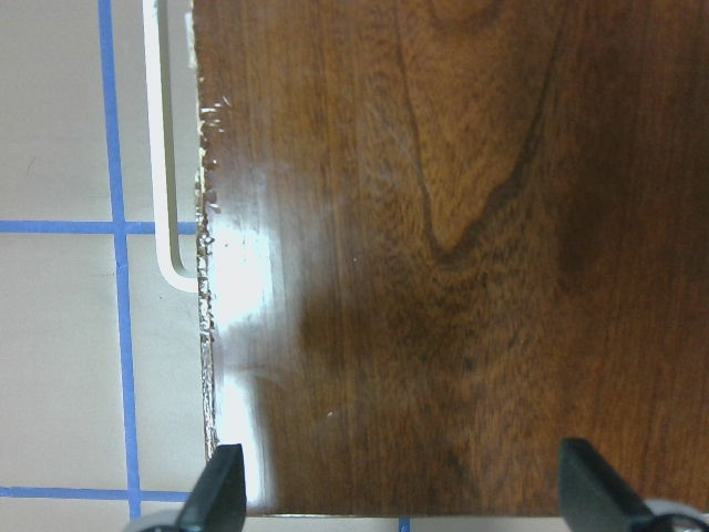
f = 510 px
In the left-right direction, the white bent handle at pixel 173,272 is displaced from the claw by 109 mm left.
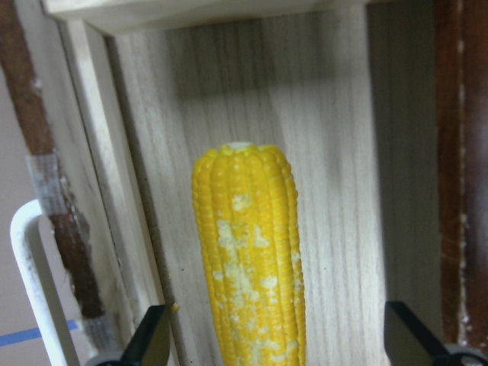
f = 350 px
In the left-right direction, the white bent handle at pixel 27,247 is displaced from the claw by 109 mm left.
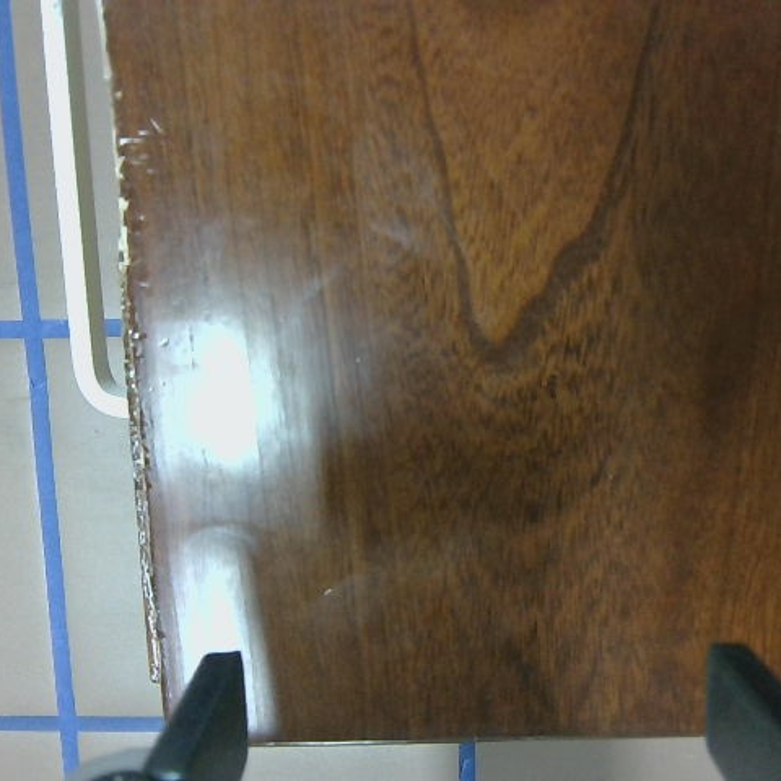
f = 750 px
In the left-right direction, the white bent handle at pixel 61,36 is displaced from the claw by 129 mm left.
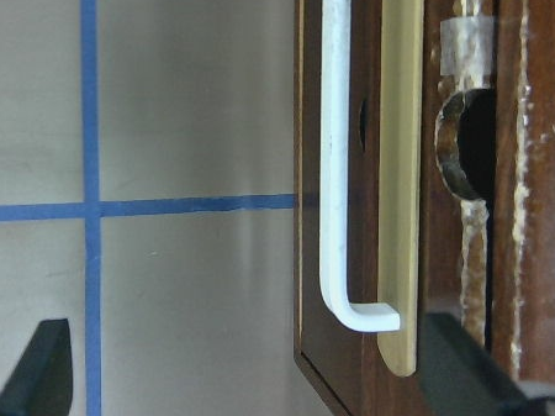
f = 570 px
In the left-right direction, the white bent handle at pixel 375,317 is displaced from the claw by 60 mm right.
